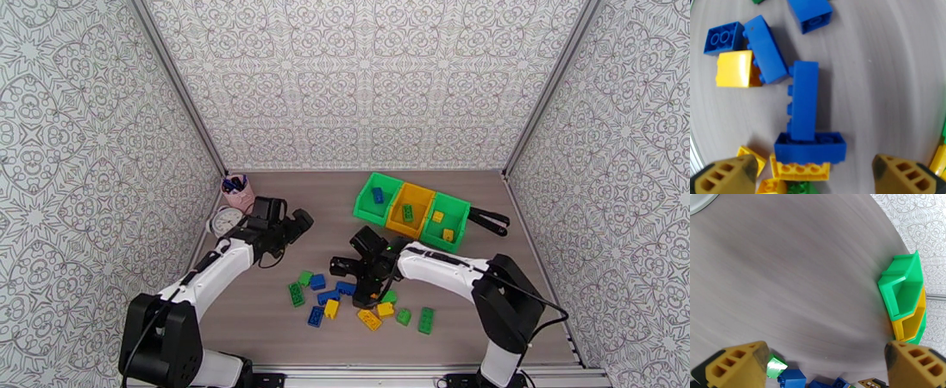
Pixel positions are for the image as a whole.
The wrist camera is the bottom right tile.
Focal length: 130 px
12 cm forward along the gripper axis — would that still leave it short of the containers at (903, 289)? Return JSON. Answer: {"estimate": true}
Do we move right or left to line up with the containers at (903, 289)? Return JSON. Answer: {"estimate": "right"}
